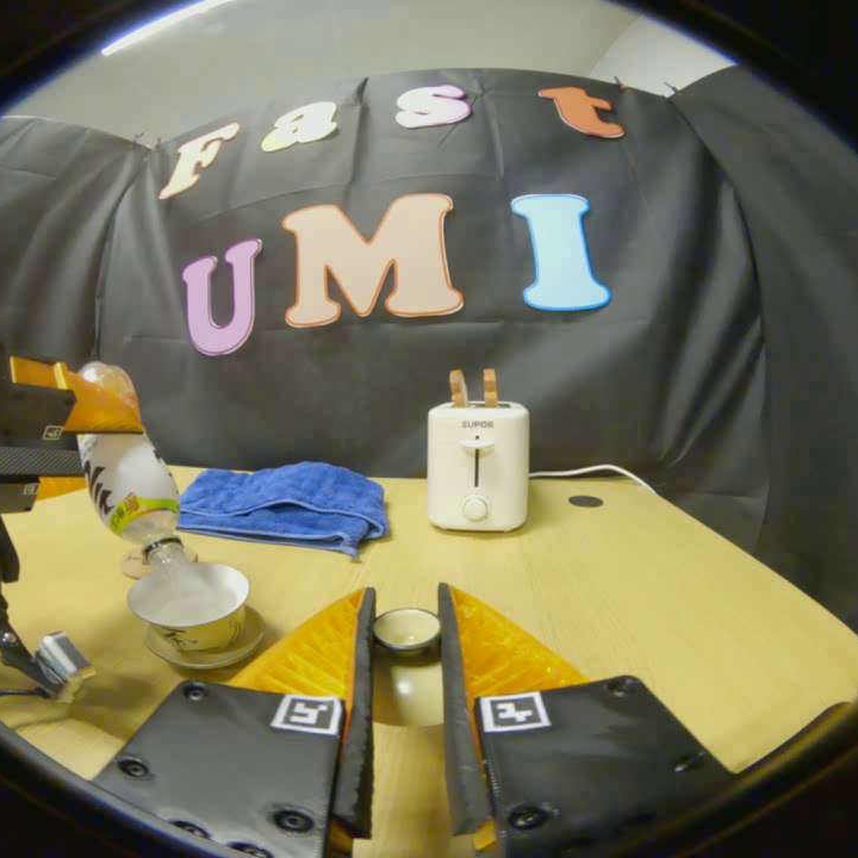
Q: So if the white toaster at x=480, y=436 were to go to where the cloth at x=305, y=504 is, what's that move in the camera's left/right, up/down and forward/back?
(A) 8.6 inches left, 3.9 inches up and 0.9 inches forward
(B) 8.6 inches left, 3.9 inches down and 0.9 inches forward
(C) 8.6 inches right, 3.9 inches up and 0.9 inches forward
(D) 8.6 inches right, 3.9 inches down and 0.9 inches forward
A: (B) 8.6 inches left, 3.9 inches down and 0.9 inches forward
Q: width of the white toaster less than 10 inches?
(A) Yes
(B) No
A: (A) Yes
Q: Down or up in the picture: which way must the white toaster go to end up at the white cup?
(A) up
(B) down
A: (B) down
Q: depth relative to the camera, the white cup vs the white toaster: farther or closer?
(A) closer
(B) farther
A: (A) closer
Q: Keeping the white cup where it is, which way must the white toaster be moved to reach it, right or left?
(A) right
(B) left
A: (B) left
